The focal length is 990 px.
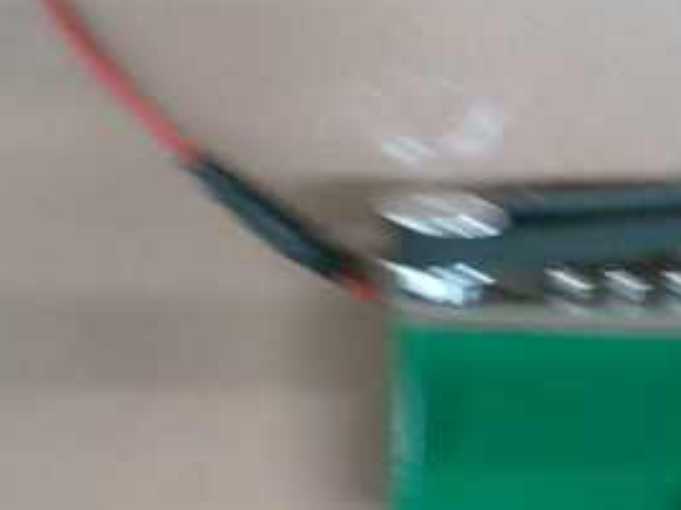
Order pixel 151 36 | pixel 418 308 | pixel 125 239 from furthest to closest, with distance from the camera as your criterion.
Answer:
pixel 125 239
pixel 151 36
pixel 418 308

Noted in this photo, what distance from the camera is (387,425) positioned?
33.3 cm

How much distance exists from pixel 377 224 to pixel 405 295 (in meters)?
0.063

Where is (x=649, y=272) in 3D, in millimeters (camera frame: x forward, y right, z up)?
(257, 79, -5)

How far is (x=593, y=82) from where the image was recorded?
0.961ft

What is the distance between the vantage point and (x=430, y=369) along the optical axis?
0.828 feet

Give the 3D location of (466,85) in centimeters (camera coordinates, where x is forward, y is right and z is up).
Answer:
(29.3, 3.7, 5.0)

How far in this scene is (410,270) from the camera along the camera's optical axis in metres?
0.244

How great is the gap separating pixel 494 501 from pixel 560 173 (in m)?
0.101

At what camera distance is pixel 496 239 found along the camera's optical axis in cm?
24.1

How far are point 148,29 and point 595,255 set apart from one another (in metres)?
0.143

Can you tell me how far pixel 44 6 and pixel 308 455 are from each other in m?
0.169

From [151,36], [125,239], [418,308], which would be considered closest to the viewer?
[418,308]

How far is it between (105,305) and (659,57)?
0.187m

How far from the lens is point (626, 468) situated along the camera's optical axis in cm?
26.1

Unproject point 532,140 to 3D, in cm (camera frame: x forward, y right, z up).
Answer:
(29.9, 5.7, 3.4)

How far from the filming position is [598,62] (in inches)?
11.45

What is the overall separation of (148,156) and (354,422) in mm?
112

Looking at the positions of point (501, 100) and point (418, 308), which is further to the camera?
point (501, 100)

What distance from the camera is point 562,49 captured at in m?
0.290

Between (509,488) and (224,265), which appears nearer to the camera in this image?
(509,488)

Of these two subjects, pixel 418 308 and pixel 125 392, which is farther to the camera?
pixel 125 392

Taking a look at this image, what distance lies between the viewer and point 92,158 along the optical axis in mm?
302
